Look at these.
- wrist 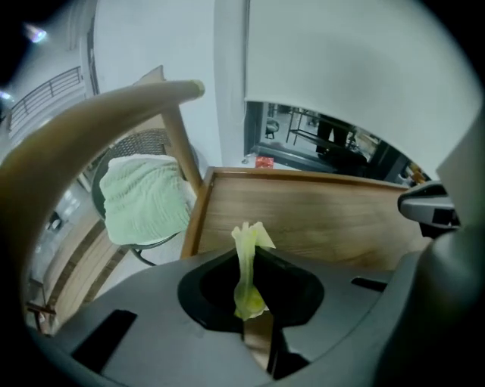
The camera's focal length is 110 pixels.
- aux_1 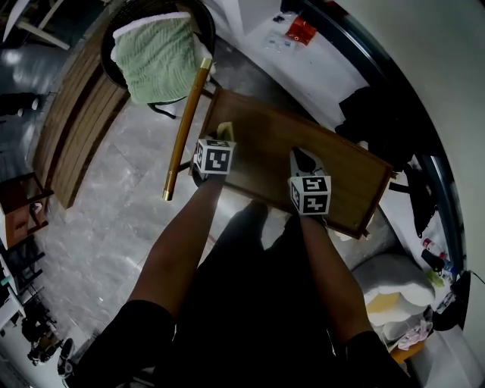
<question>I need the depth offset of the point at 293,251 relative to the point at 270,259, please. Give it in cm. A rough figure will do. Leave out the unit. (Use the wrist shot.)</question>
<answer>4</answer>
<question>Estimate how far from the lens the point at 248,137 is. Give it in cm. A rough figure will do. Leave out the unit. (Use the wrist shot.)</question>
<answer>69</answer>
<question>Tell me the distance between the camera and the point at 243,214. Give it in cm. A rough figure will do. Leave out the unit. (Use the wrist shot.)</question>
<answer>14</answer>
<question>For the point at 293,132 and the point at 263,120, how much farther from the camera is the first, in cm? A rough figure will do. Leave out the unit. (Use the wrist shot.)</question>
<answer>36</answer>
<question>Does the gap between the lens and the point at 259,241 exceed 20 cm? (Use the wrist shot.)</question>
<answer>Nope</answer>
